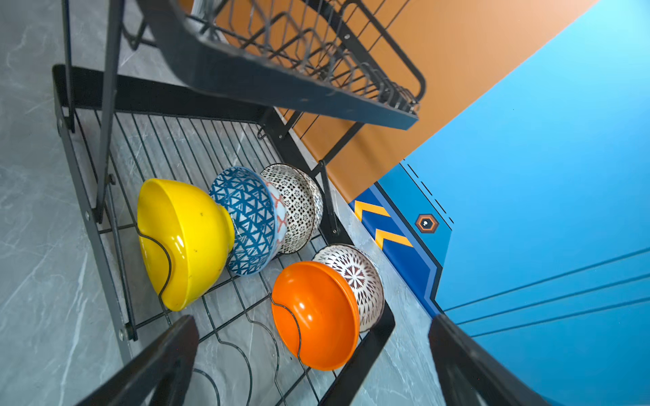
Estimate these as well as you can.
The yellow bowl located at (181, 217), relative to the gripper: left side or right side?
left
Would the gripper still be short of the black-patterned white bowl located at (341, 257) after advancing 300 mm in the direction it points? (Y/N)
N
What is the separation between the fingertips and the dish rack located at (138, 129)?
36.2 cm
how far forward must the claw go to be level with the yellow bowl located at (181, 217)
8.8 cm
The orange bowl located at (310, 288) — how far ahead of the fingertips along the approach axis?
14.8 cm
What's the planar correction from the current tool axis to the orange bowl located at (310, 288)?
1.2 cm to the left, then 13.6 cm down
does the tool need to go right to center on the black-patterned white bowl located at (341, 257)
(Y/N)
Y
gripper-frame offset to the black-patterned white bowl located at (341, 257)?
2.9 cm to the right, then 11.0 cm down, then 17.3 cm forward
